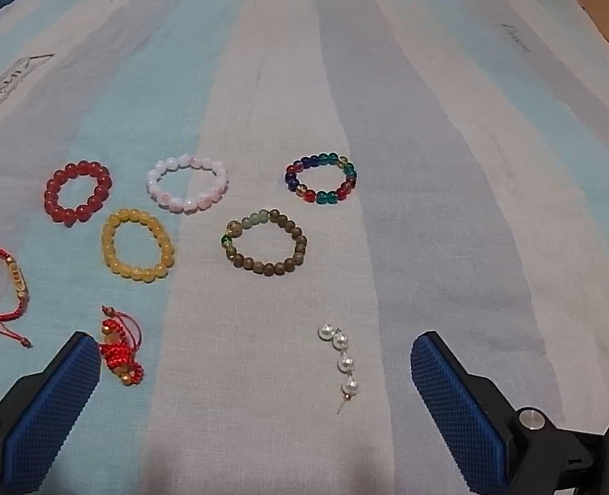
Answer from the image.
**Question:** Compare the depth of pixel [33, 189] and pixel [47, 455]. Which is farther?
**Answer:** pixel [33, 189]

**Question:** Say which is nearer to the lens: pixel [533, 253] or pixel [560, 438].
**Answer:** pixel [560, 438]

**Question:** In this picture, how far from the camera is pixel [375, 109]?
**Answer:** 431 millimeters

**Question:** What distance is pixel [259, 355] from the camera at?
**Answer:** 243 millimeters

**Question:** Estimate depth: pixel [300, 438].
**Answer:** 212 millimeters

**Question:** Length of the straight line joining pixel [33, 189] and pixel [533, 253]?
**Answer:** 486 millimeters

